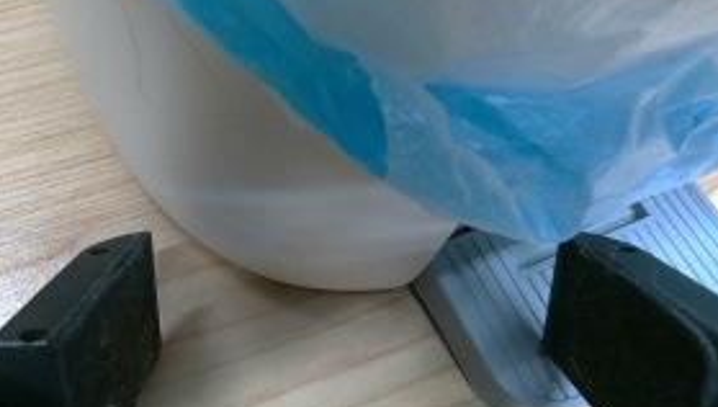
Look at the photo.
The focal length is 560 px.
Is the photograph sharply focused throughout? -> No, the photograph is somewhat soft and blurry.
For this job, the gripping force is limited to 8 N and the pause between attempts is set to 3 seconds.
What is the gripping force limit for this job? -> The gripping force limit is 8 N.
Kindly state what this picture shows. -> The picture shows a close view of a pale, rounded container lined with blue and translucent plastic, with a grey ribbed pedal-like part at its base and two dark gripper fingers in the foreground.
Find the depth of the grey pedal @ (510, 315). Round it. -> Approximately 4 in
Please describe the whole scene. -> A pale, rounded container with blue and translucent plastic draped over its rim stands on a light wood-grain surface. A grey, ribbed piece resembling a pedal extends from its base towards the lower right. Two dark gripper fingers are visible at the lower left and lower right of the view.
